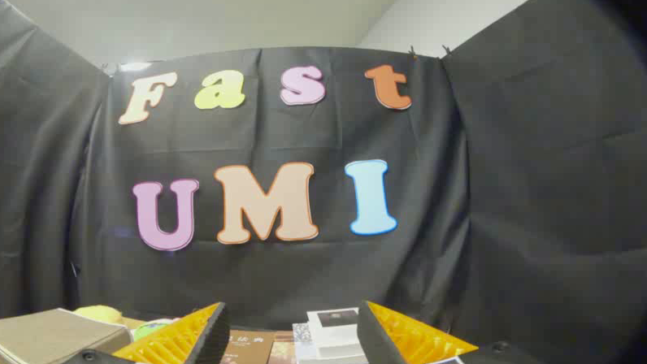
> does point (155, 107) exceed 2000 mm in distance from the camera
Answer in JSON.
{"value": false}
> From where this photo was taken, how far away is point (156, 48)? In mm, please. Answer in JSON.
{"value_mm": 1107}
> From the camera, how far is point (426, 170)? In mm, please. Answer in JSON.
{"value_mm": 963}
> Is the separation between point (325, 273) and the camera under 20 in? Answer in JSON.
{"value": false}
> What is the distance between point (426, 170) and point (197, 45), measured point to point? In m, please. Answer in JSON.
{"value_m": 1.376}
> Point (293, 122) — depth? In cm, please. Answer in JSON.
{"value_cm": 103.6}
